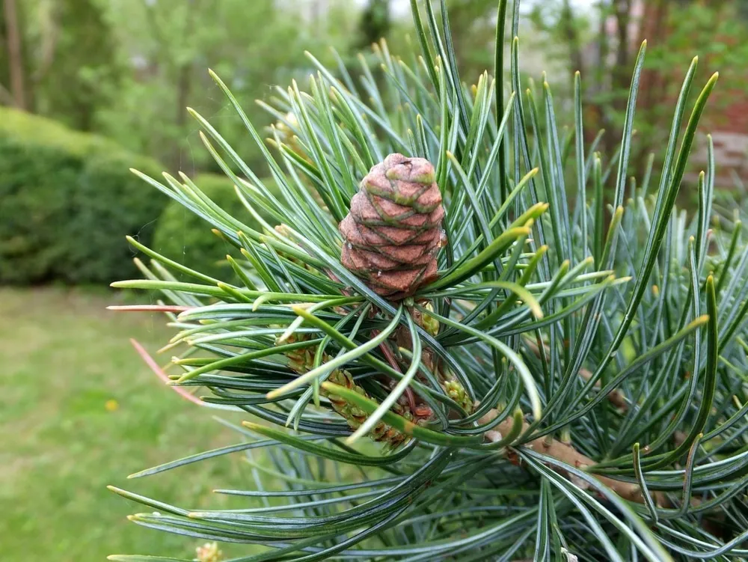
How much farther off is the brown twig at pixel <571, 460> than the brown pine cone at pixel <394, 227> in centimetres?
3.4cm
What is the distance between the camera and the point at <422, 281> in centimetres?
14.4cm
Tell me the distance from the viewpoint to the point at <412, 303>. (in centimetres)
14.4cm
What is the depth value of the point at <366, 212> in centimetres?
13.5cm
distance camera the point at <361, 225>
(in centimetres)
13.7cm
